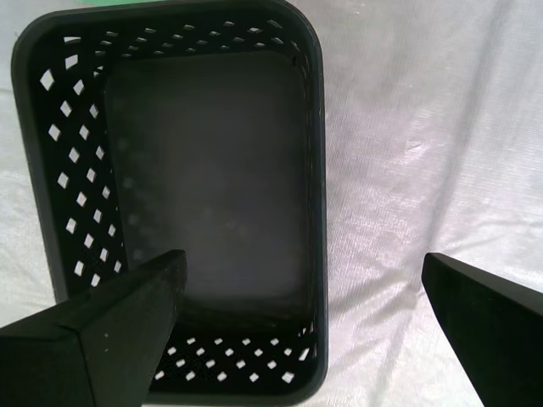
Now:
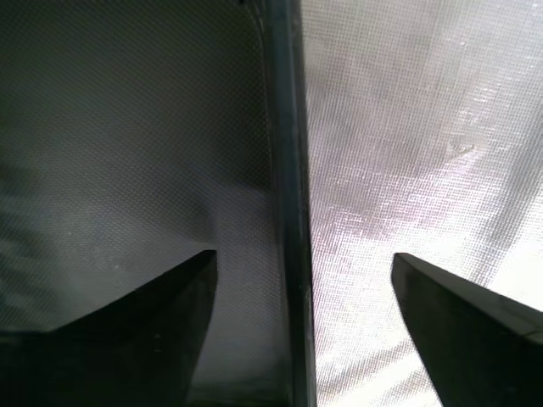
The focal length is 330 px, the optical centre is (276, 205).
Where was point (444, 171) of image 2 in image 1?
[406, 157]
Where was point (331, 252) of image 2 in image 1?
[339, 205]
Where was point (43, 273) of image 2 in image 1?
[165, 213]
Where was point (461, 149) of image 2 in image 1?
[415, 144]
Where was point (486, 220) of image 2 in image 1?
[434, 188]
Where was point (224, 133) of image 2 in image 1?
[280, 132]
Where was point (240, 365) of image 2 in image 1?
[278, 284]
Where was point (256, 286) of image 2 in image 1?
[292, 226]
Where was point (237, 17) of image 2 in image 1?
[291, 72]
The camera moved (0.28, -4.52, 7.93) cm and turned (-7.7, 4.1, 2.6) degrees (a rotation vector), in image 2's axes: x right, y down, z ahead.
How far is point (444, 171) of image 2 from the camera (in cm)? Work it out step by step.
In image 1: (406, 157)
Lens distortion: small
With the camera's turn undone = (406, 157) rotated by (7.7, -4.1, -2.6) degrees = (380, 107)
Disparity in x = 380 − 444 = -64 px
Pixels from centre = 380 − 276 = 104 px
Depth = (focal length × move right − pixels from centre × move ahead) ÷ disparity = (330 × 0.28 − 104 × 7.93) ÷ (-64) = (92.4 − 824.72) ÷ (-64) = -732.32 ÷ (-64) = 11.4 cm
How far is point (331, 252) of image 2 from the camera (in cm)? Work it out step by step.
In image 1: (339, 205)
Lens distortion: small
With the camera's turn undone = (339, 205) rotated by (7.7, -4.1, -2.6) degrees = (314, 158)
Disparity in y = 158 − 252 = -94 px
Pixels from centre = 158 − 205 = -47 px
Depth = (focal length × move down − pixels from centre × move ahead) ÷ disparity = (330 × (-4.52) − (-47) × 7.93) ÷ (-94) = (-1491.6 − (-372.71)) ÷ (-94) = -1118.89 ÷ (-94) = 11.9 cm
